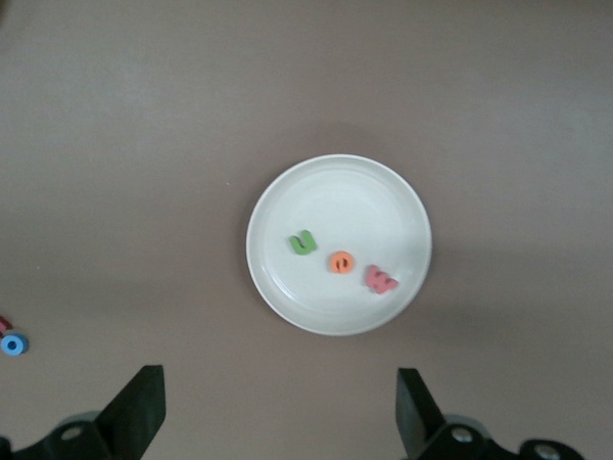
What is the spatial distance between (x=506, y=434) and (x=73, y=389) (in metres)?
0.542

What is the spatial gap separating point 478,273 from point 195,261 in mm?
328

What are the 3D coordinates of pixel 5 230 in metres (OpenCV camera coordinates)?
(-0.341, 0.001, 0.447)

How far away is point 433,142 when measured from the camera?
43.2 centimetres

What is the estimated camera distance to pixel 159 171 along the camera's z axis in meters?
0.436

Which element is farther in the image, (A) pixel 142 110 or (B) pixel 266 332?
(B) pixel 266 332

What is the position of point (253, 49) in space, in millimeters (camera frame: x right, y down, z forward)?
(-55, -190, 416)

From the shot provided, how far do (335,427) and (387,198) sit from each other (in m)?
0.292

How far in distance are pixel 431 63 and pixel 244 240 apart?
279 mm

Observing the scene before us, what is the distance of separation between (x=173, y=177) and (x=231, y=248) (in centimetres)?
10.2

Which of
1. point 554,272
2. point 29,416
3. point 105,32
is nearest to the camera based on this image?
point 105,32

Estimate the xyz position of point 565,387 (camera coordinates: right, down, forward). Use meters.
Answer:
(0.321, 0.195, 0.480)

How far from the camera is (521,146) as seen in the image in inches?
17.05

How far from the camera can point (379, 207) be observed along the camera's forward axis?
43.2 centimetres

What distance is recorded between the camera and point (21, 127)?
1.405ft

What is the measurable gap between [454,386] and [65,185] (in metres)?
0.512

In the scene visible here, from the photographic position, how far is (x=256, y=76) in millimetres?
420

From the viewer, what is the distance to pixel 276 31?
41.3 centimetres

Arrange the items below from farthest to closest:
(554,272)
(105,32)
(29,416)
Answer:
(29,416)
(554,272)
(105,32)

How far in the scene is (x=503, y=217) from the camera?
44.6cm

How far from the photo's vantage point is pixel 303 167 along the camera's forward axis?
0.420m

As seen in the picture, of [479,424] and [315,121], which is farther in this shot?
[479,424]
